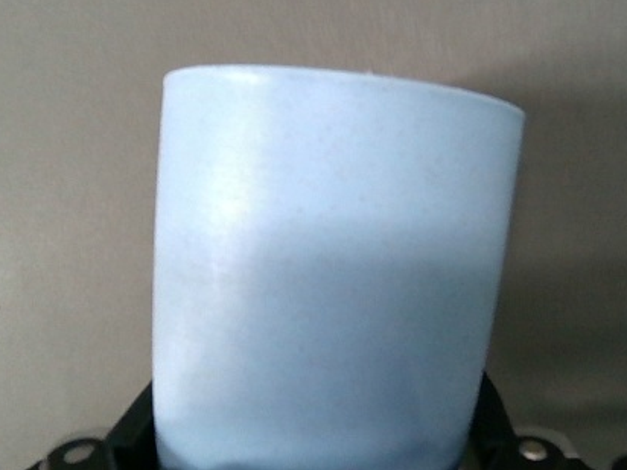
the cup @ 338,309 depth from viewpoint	0.088 m
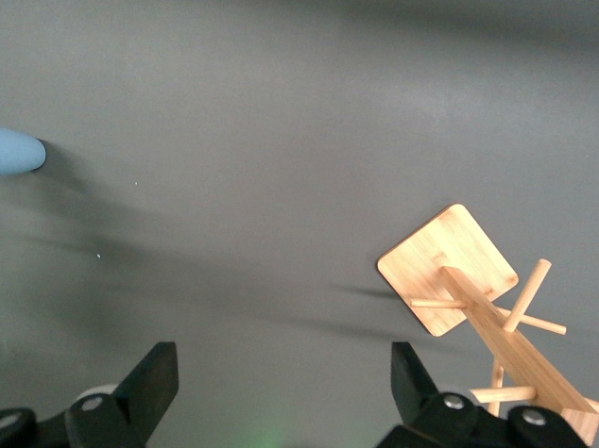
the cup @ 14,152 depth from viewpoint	0.554 m
